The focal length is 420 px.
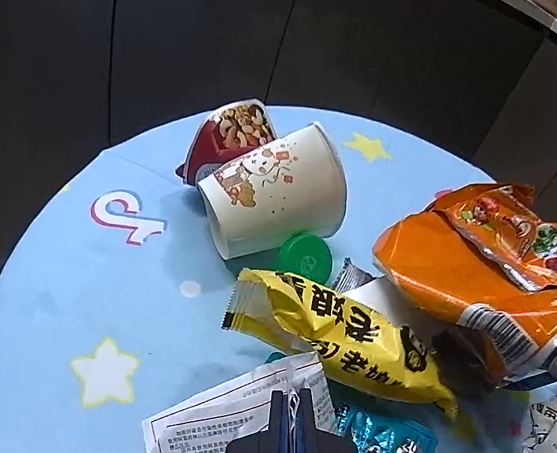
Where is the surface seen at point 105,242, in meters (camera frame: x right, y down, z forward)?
(-0.111, 0.007, 0.253)

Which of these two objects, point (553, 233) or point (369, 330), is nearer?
point (369, 330)

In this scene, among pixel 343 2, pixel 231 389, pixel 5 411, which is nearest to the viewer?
pixel 231 389

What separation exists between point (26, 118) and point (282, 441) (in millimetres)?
740

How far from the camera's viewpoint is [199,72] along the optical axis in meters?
0.764

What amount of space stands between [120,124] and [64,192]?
1.732 feet

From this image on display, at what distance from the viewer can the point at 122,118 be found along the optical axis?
74.6 centimetres

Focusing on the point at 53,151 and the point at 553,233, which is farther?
the point at 53,151

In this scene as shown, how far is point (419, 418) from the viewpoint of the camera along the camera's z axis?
215 mm

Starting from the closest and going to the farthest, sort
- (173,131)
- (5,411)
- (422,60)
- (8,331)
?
(5,411), (8,331), (173,131), (422,60)

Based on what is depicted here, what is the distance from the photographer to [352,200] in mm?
346

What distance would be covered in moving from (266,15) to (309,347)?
73.2 centimetres

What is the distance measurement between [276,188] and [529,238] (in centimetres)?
14.8

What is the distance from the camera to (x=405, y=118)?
118.9 centimetres

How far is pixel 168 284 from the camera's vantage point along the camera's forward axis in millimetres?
243

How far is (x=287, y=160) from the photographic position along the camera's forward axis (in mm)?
240

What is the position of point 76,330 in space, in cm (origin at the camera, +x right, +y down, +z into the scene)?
(-11.2, 5.3, 20.5)

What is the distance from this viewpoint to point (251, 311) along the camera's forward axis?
0.180 meters

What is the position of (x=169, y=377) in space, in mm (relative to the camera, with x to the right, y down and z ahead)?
(-57, 77, 200)

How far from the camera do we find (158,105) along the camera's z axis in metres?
0.771

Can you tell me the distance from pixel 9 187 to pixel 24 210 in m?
0.072

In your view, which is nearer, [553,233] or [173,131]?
[553,233]
